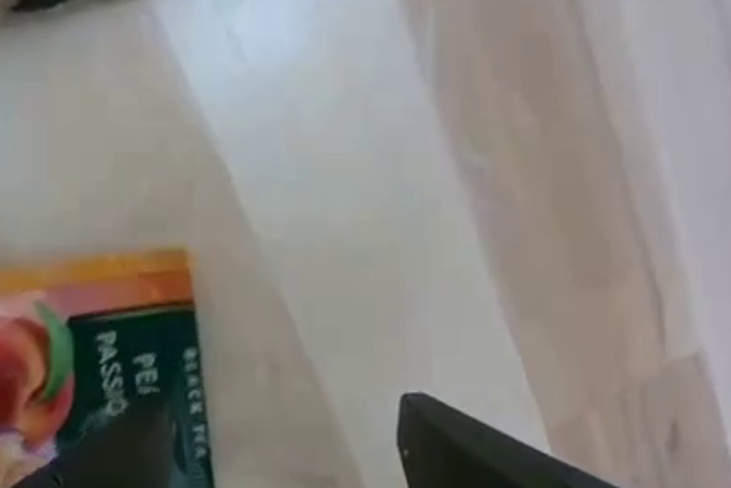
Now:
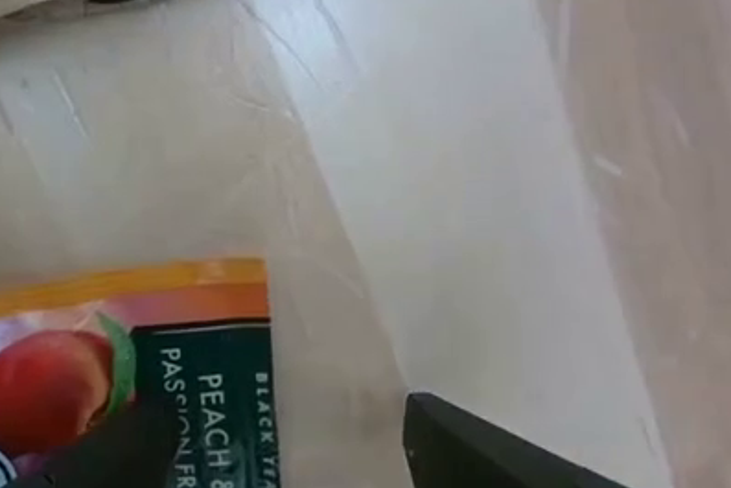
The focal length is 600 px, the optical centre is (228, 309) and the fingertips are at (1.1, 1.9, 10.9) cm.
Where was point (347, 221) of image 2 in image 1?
[252, 217]
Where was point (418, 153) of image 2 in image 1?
[311, 158]
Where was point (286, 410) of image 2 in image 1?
[211, 382]
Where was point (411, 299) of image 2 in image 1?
[312, 286]
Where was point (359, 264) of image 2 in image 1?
[265, 255]
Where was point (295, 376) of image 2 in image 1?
[217, 350]
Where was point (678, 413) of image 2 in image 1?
[547, 375]
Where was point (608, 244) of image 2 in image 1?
[481, 232]
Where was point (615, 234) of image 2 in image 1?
[487, 222]
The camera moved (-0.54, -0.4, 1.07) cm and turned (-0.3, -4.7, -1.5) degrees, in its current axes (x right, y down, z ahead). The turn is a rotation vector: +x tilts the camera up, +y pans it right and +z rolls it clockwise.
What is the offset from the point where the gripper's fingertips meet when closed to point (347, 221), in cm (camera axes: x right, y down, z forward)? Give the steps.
In image 1: (252, 217)
Lens distortion: small
Corrected for the turn = (252, 217) rotated by (0.3, 4.7, 1.5) degrees = (304, 214)
Disparity in x = 304 − 347 = -43 px
Pixels from centre = 304 − 228 = 76 px
Depth = (focal length × move right − pixels from centre × move ahead) ÷ disparity = (600 × (-0.54) − 76 × 1.07) ÷ (-43) = (-324 − 81.32) ÷ (-43) = -405.32 ÷ (-43) = 9.4 cm
Right of the camera = (x − centre x) × depth ÷ focal length = (347 − 228) × 9.4 ÷ 600 = 1.9 cm
Down from the camera = (y − centre y) × depth ÷ focal length = (221 − 309) × 9.4 ÷ 600 = -1.4 cm
From the fingertips = (right, down, depth) − fingertips = (1.9, -1.4, 9.4) − (1.1, 1.9, 10.9) = (0.8, -3.3, -1.5) cm
Between the fingers? no
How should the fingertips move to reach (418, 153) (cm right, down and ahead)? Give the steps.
In image 1: (311, 158)
Lens distortion: small
Corrected for the turn = (311, 158) rotated by (0.3, 4.7, 1.5) degrees = (366, 155)
Disparity in x = 366 − 418 = -52 px
Pixels from centre = 366 − 228 = 138 px
Depth = (focal length × move right − pixels from centre × move ahead) ÷ disparity = (600 × (-0.54) − 138 × 1.07) ÷ (-52) = (-324 − 147.66) ÷ (-52) = -471.66 ÷ (-52) = 9.1 cm
Right of the camera = (x − centre x) × depth ÷ focal length = (418 − 228) × 9.1 ÷ 600 = 2.9 cm
Down from the camera = (y − centre y) × depth ÷ focal length = (153 − 309) × 9.1 ÷ 600 = -2.4 cm
From the fingertips = (right, down, depth) − fingertips = (2.9, -2.4, 9.1) − (1.1, 1.9, 10.9) = (1.8, -4.3, -1.8) cm
Between the fingers? no
